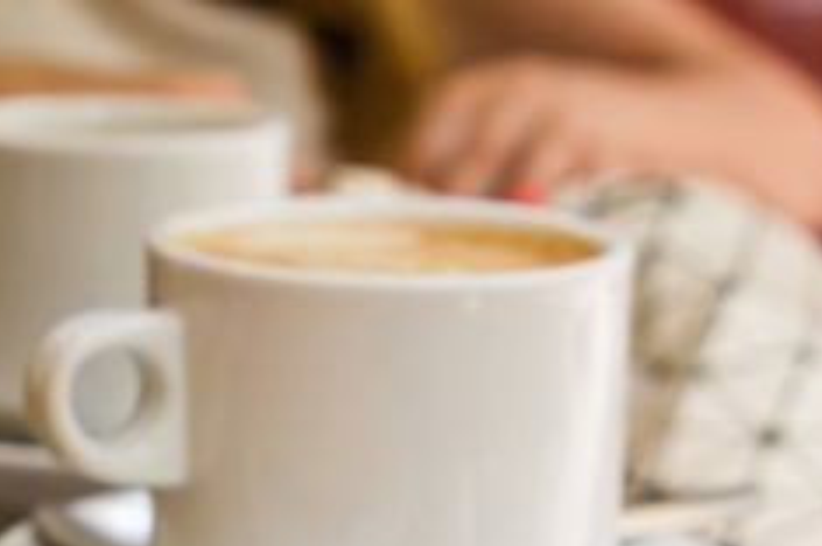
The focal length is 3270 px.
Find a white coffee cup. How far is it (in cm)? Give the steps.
Location: (365, 435)
Edges: (29, 372), (617, 491)
Size in pixels = √((617 - 29)² + (491 - 372)²) = 600 px
Actual size ≈ 10.1 cm
Distance = focal length · actual size / size in pixels = 3270 · 10.1 / 600 = 55.0 cm
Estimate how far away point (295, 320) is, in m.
0.547
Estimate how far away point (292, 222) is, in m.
0.602
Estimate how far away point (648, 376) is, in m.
0.708
